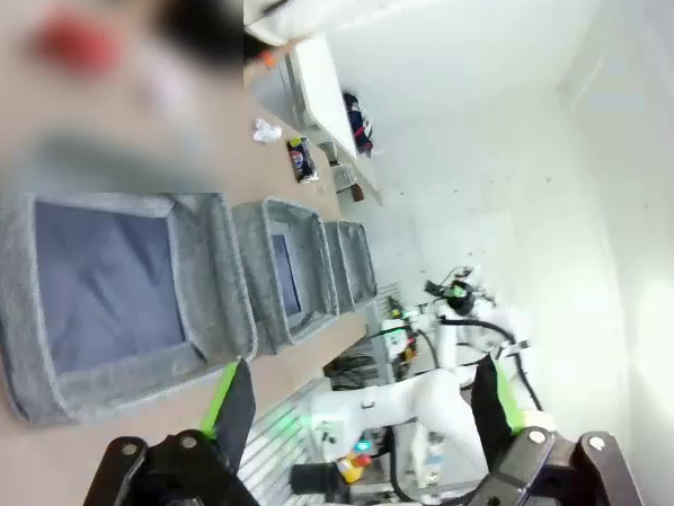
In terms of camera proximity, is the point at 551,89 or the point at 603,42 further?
the point at 551,89

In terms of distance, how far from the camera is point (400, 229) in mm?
3780

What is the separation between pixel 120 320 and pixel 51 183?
0.495 ft

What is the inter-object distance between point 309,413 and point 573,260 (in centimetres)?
321.2

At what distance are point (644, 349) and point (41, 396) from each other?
382.5 centimetres

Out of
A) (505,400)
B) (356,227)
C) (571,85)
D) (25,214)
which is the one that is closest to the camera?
(505,400)

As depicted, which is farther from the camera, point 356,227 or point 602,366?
point 602,366

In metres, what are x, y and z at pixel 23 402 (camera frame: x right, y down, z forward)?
(-0.230, 0.108, 0.220)

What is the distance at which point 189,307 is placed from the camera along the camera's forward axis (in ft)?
1.551

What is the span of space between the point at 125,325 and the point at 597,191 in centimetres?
379.9

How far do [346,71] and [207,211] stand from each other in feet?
8.657

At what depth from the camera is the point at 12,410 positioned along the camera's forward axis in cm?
22.5

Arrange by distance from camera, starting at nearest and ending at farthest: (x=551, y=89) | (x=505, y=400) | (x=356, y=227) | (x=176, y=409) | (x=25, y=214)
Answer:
(x=505, y=400) → (x=25, y=214) → (x=176, y=409) → (x=356, y=227) → (x=551, y=89)

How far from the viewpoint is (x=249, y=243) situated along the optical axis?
550 millimetres

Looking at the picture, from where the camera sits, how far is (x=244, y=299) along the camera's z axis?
0.474 metres

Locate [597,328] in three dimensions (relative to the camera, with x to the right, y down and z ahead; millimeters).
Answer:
(2437, 695, 3236)

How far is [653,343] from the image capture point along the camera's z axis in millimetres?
2514

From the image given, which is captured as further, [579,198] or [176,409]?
[579,198]

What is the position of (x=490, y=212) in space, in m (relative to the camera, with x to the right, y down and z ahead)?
(1.401, -0.374, 3.541)

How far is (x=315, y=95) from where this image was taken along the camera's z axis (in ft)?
4.582

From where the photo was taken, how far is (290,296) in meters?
0.770

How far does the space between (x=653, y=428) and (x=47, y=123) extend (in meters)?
4.124

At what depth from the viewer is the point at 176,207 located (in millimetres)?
482
